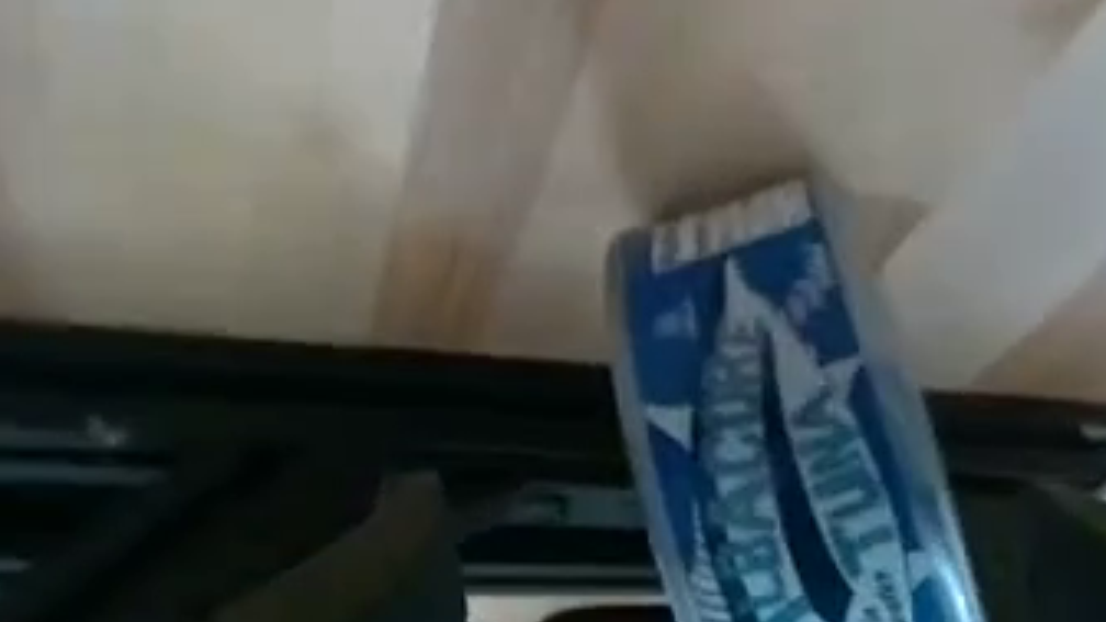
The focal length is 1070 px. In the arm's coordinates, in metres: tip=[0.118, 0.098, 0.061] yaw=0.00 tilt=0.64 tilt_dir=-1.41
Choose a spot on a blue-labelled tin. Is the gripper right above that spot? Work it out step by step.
Blue-labelled tin: at (798, 495)
Where the gripper would land: (681, 65)
Offset right in the image ≈ 0.009 m
Offset up in the image ≈ -0.023 m
Image right, in the arm's axes = (cos(yaw), sin(yaw)) = (cos(0.00), sin(0.00)) = (1.000, 0.000)
Image up, in the arm's axes = (-sin(yaw), cos(yaw)) = (0.000, 1.000)
Move = offset right · image right + offset up · image up = 0.009 · (1.000, 0.000) + (-0.023) · (0.000, 1.000) = (0.009, -0.023) m
Goal = tip + move = (0.118, 0.098) + (0.009, -0.023) = (0.127, 0.075) m
Distance to move = √(0.009² + (-0.023)²) = 0.025 m
Lined up (within 0.02 m)? 0.025 ≥ 0.02, so no
